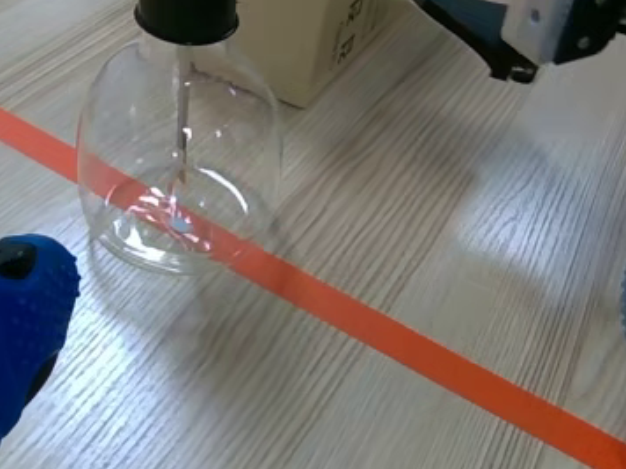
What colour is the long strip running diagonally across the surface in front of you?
Orange-red
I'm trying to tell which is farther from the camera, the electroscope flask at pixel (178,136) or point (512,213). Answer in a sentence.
Point (512,213) is further.
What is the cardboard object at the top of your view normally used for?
Packing and storing things
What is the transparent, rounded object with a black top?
It is a clear flask-like container with a black stopper and a rod inside.
